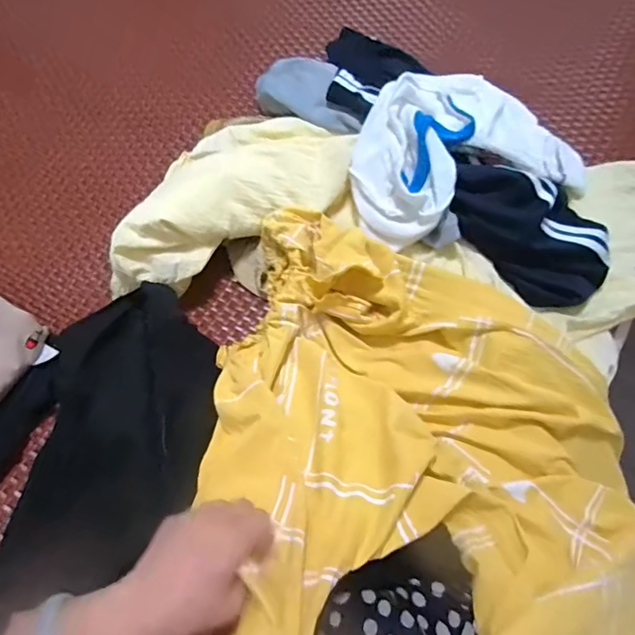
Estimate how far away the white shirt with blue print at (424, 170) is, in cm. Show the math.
Endpoints: (350, 164), (585, 165)
True size ≈ 30.5 cm
Size in the image = √((585 - 350)² + (165 - 164)²) = 235 px
Focal length ≈ 460 px
Distance from the camera = focal length · true size / size in the image = 460 · 30.5 / 235 = 59.7 cm
